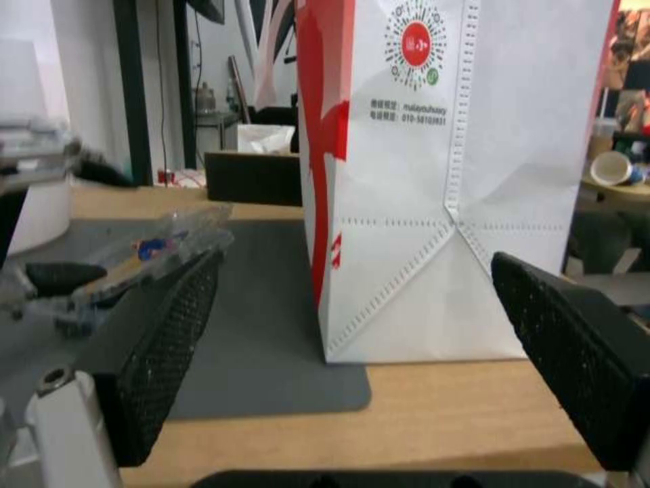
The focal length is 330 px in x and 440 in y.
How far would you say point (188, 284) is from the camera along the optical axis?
0.317 ft

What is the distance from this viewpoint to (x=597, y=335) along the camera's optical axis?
0.074 m

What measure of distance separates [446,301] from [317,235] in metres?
0.121

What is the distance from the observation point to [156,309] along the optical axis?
8.3cm

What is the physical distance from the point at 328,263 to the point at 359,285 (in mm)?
27

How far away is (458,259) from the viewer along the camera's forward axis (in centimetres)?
25.8

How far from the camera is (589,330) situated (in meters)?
0.077

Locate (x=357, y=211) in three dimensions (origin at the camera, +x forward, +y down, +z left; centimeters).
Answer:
(24.3, -2.0, -2.3)

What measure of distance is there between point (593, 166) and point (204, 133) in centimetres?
167.2

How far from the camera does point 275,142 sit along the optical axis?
701mm

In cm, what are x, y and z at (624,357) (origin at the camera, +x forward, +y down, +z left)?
(6.8, 1.7, -6.3)

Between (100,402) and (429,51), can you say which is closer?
(100,402)

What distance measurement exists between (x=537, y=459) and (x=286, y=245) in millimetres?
367

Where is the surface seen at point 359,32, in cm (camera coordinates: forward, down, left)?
(21.6, -10.6, -2.3)

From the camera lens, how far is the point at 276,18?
0.963 ft

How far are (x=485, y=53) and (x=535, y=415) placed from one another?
19.6 cm

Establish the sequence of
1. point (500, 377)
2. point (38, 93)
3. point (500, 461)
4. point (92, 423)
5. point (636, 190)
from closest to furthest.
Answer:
point (92, 423) → point (500, 461) → point (500, 377) → point (38, 93) → point (636, 190)

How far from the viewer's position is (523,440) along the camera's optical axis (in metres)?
0.217

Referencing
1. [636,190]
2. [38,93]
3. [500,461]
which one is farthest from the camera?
[636,190]

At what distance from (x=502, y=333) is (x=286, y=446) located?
0.191 metres

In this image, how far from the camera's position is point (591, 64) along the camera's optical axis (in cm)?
23.0

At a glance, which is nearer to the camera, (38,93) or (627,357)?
(627,357)

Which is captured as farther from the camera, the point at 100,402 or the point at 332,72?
the point at 332,72
